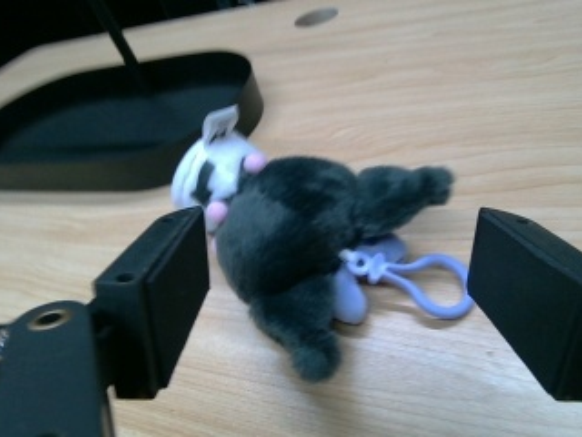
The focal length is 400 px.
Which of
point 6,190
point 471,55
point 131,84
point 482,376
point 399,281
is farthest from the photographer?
point 131,84

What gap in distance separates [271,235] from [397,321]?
2.51 inches

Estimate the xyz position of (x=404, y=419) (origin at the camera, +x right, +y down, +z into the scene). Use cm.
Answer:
(3.9, 6.9, 13.4)

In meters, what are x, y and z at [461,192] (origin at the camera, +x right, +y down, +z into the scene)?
(0.087, -0.014, 0.198)

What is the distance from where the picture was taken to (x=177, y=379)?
0.170 meters

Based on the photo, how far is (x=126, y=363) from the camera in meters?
0.071

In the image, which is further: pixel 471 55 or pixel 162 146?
pixel 471 55

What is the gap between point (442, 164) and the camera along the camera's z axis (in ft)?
0.708

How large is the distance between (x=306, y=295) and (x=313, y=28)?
34.8cm

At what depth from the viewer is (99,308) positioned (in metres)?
0.069

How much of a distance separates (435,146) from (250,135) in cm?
13.4

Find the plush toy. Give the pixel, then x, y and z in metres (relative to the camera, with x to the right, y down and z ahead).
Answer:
(304, 232), at (0.005, 0.005, 0.145)

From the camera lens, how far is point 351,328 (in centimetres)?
16.4

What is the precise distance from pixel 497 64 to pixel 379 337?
222 millimetres

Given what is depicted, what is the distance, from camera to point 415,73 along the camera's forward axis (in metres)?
0.293

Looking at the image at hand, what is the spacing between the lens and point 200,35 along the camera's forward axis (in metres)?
0.492

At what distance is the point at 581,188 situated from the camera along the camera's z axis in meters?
0.179

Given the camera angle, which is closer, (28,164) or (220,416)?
(220,416)
